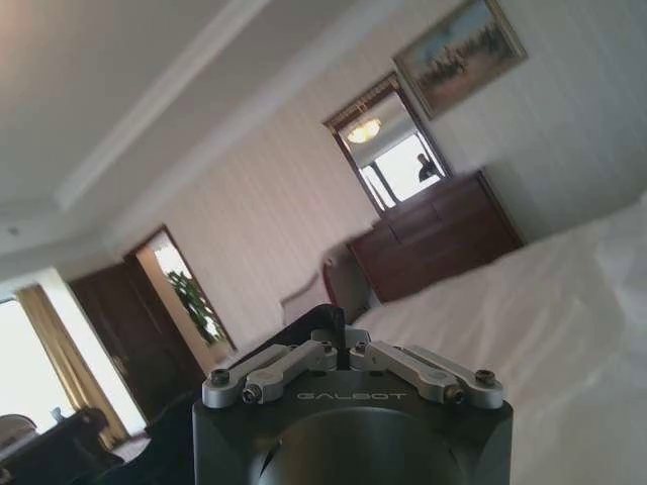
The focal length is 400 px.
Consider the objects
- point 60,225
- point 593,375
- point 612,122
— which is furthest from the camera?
point 60,225

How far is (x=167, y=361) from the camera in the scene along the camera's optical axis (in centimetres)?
458.0

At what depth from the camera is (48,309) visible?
441.6 cm

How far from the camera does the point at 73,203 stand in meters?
3.584

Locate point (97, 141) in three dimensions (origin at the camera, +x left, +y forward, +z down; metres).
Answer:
(1.726, 3.069, -0.812)

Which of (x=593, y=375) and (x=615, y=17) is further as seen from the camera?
(x=615, y=17)

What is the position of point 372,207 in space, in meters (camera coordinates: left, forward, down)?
(-0.459, 3.397, -0.326)

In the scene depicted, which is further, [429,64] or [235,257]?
[235,257]

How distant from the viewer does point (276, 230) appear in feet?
12.597

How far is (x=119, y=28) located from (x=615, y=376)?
258.6cm

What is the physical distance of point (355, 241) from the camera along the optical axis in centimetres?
306.5

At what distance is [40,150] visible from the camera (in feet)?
9.165

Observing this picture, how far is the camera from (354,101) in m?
3.172

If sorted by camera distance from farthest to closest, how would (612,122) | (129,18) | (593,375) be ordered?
1. (612,122)
2. (129,18)
3. (593,375)

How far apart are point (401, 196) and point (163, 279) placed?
317.0 centimetres

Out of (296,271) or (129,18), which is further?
(296,271)

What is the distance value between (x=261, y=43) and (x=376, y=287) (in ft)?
6.510

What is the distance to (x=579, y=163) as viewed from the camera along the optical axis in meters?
2.724

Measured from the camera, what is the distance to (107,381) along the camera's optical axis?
4273mm

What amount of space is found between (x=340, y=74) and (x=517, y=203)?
5.663 ft

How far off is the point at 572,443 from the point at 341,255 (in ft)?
8.327

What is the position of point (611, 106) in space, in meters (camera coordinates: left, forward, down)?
(-1.921, 2.581, -0.917)

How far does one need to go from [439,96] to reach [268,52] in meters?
1.328
